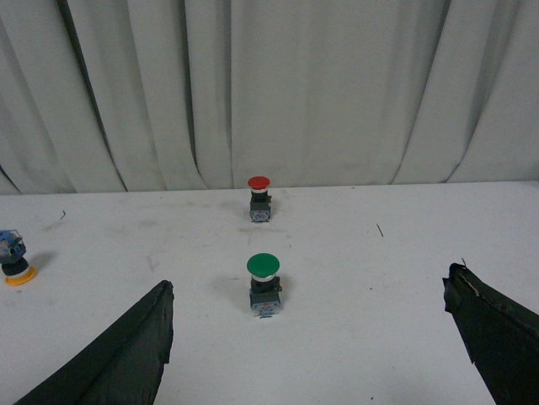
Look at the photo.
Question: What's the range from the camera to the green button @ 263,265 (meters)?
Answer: About 0.394 m.

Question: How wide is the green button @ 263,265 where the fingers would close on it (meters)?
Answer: About 0.038 m.

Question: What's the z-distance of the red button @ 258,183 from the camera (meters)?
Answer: About 0.569 m.

